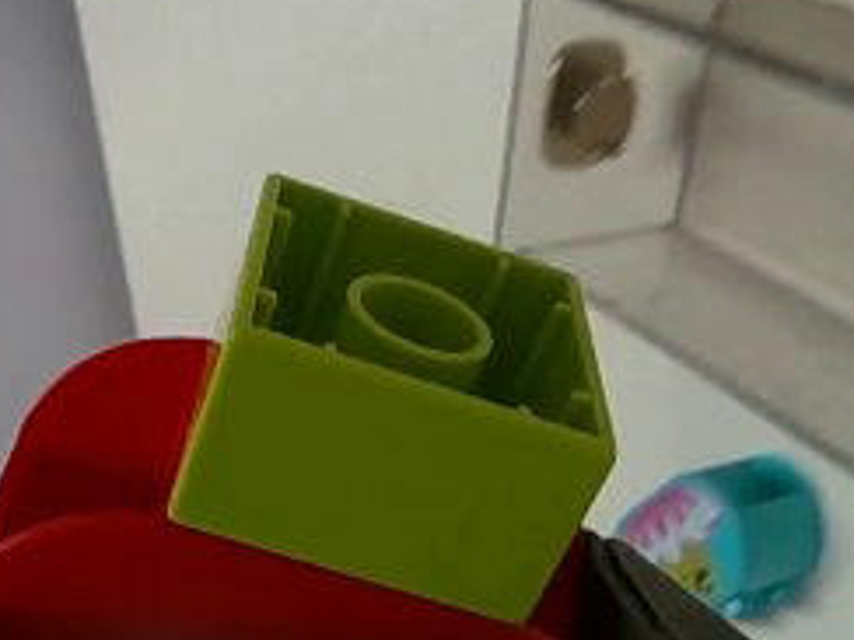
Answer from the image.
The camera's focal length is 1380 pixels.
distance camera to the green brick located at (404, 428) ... 4 in
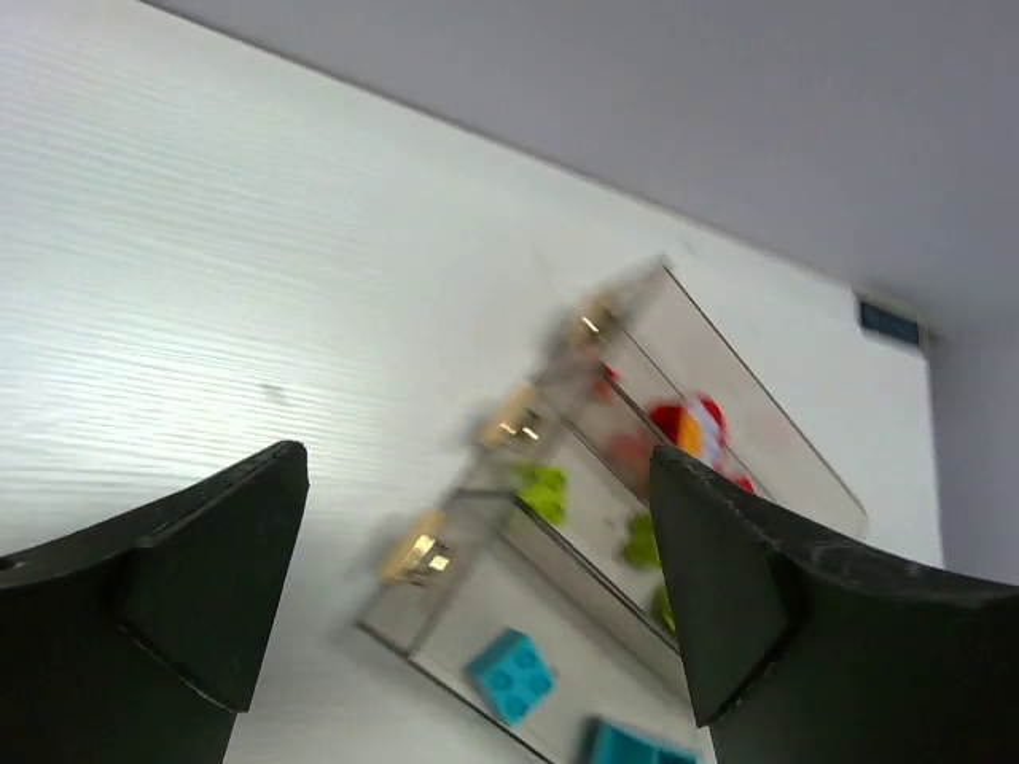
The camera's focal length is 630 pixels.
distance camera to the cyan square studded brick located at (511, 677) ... 12 in
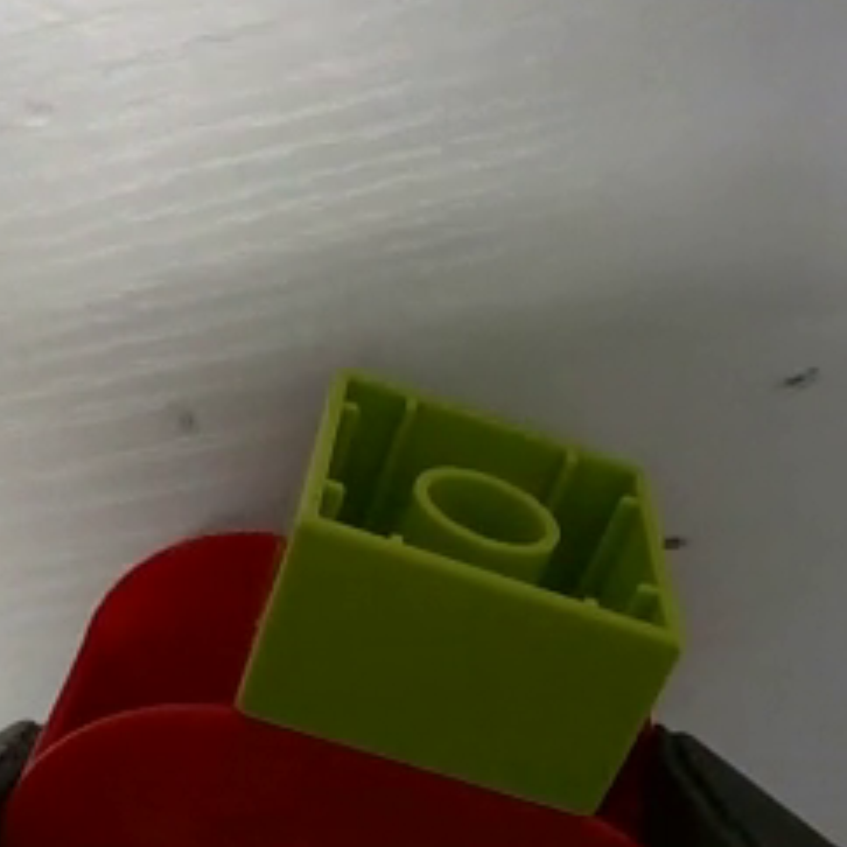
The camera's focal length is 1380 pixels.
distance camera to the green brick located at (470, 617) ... 4 in
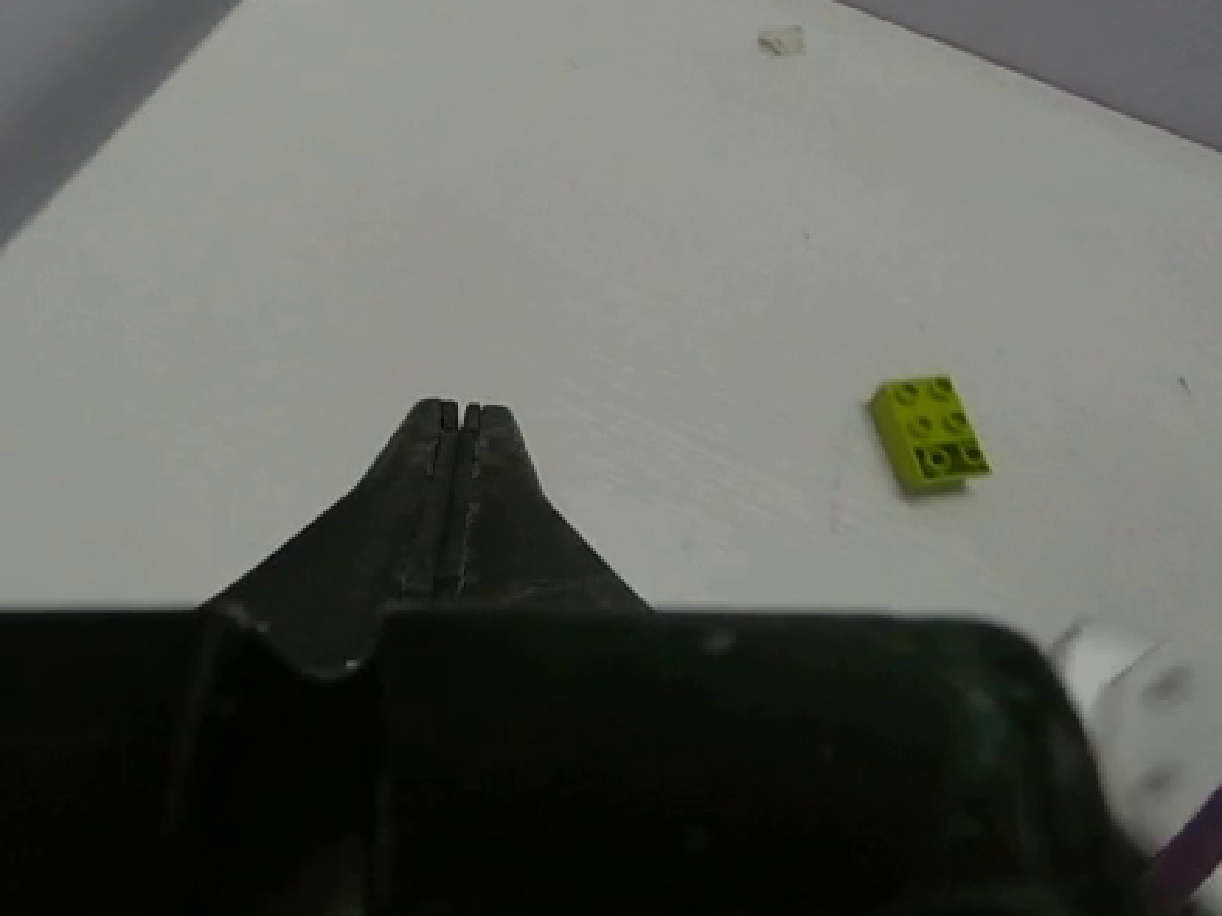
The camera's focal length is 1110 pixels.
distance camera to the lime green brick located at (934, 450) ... 18 in
